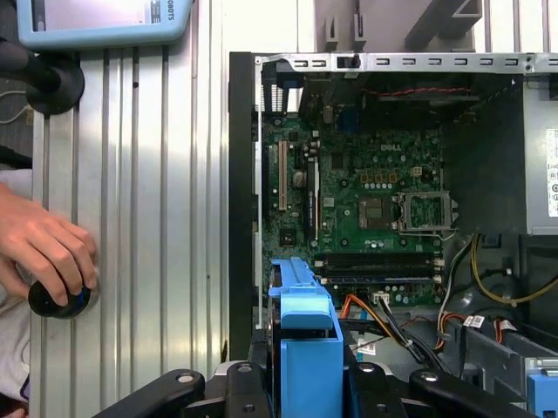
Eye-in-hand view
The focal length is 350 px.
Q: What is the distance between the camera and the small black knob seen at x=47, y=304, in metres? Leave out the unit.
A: 0.399
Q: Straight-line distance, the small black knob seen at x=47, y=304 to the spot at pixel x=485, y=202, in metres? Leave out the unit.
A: 0.501
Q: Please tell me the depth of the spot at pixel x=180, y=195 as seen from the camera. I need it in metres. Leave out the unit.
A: 0.460
